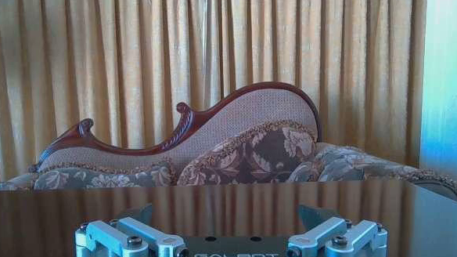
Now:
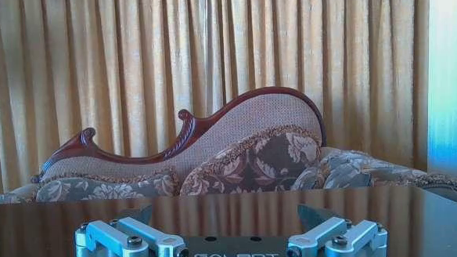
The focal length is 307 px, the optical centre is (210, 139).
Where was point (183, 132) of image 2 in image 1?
[181, 125]
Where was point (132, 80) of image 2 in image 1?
[130, 71]
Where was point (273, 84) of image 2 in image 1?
[271, 79]
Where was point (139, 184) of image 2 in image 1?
[137, 175]
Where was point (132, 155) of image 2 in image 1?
[129, 146]
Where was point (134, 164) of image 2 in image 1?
[131, 156]
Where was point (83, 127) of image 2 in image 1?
[81, 117]
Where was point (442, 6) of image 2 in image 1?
[439, 6]
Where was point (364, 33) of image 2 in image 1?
[362, 30]
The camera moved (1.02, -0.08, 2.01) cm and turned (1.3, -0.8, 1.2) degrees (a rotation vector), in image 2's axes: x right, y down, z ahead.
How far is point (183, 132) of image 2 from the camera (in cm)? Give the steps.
Same point in image 1: (181, 125)
Lens distortion: small
Without the rotation = (181, 125) rotated by (-1.3, 0.8, -1.2) degrees = (185, 133)
Parallax in x = 185 - 183 = 2 px, too small to triangulate
Depth by eye ≈ 177.3 cm
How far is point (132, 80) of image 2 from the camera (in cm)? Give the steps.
Same point in image 1: (130, 71)
Lens distortion: small
Without the rotation = (130, 71) rotated by (-1.3, 0.8, -1.2) degrees = (134, 80)
Parallax in x = 134 - 132 = 2 px, too small to triangulate
Depth by eye ≈ 223.7 cm
